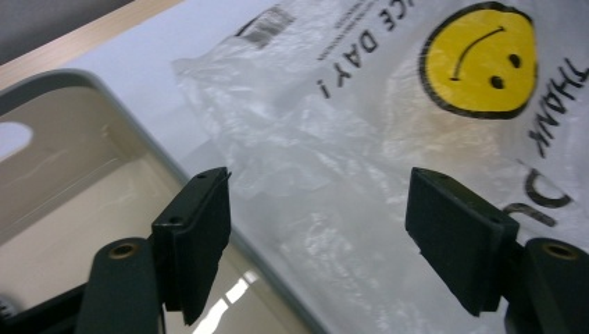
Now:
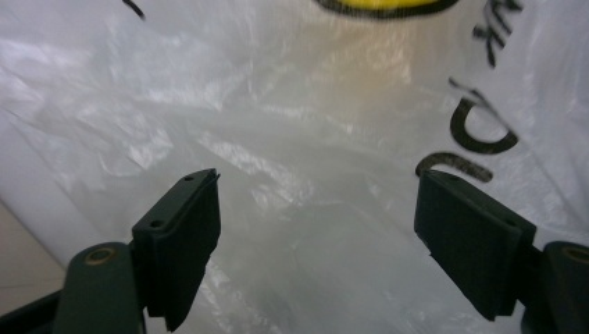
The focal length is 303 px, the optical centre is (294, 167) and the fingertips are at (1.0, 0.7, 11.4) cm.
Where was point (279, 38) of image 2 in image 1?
[410, 121]
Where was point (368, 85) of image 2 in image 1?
[466, 155]
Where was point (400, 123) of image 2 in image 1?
[490, 180]
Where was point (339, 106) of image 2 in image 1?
[447, 165]
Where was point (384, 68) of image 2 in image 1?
[480, 145]
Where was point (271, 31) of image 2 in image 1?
[405, 115]
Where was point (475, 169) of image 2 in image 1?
[543, 217]
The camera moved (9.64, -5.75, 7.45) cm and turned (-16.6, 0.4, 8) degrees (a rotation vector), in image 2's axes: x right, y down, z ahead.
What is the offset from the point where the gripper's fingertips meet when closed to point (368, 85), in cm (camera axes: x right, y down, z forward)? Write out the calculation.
In image 1: (466, 155)
Lens distortion: small
Corrected for the turn = (466, 155) rotated by (16.6, -0.4, -8) degrees = (465, 38)
Disparity in x = 465 − 368 = 97 px
Pixels from centre = 465 − 294 = 171 px
Depth = (focal length × move right − pixels from centre × move ahead) / disparity = (303 × 9.64 − 171 × 7.45) / 97 = (2920.92 − 1273.95) / 97 = 1646.97 / 97 = 17.0 cm
Right of the camera = (x − centre x) × depth / focal length = (368 − 294) × 17.0 / 303 = 4.2 cm
Down from the camera = (y − centre y) × depth / focal length = (85 − 167) × 17.0 / 303 = -4.6 cm
From the fingertips = (right, down, depth) − fingertips = (4.2, -4.6, 17.0) − (1.0, 0.7, 11.4) = (3.2, -5.3, 5.6) cm
Would closing now pinch that exact spot? no
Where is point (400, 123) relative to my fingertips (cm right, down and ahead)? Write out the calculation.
In image 1: (490, 180)
Lens distortion: small
Corrected for the turn = (490, 180) rotated by (16.6, -0.4, -8) degrees = (489, 62)
Disparity in x = 489 − 400 = 89 px
Pixels from centre = 489 − 294 = 195 px
Depth = (focal length × move right − pixels from centre × move ahead) / disparity = (303 × 9.64 − 195 × 7.45) / 89 = (2920.92 − 1452.75) / 89 = 1468.17 / 89 = 16.5 cm
Right of the camera = (x − centre x) × depth / focal length = (400 − 294) × 16.5 / 303 = 5.8 cm
Down from the camera = (y − centre y) × depth / focal length = (123 − 167) × 16.5 / 303 = -2.4 cm
From the fingertips = (right, down, depth) − fingertips = (5.8, -2.4, 16.5) − (1.0, 0.7, 11.4) = (4.8, -3.1, 5.1) cm
Would closing now pinch that exact spot? no
